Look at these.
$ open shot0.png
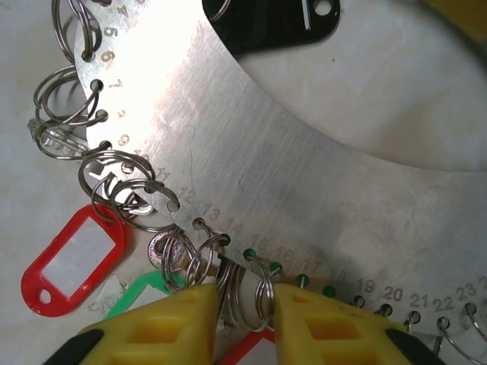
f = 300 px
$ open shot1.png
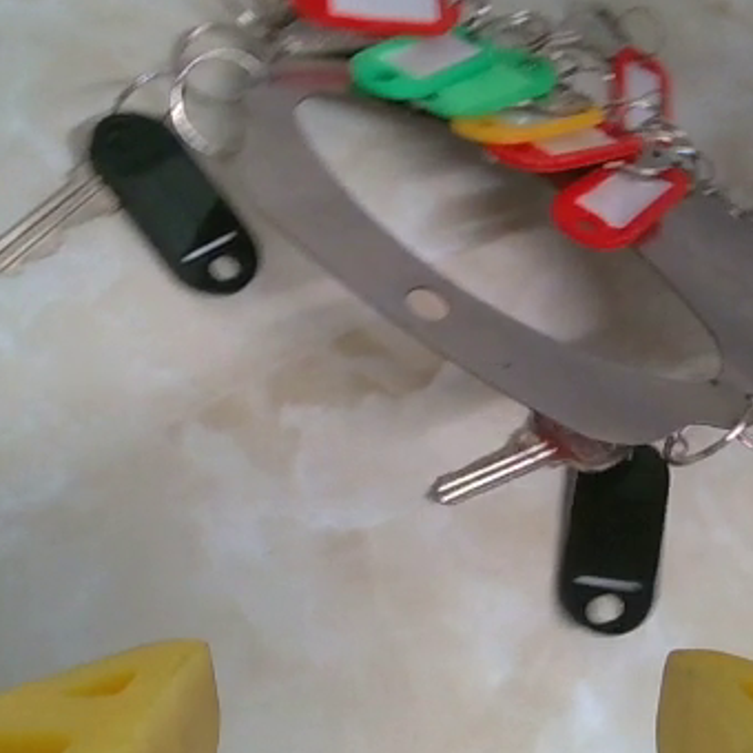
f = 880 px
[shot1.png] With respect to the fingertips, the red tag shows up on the right side of the frame.
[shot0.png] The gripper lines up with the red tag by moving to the left.
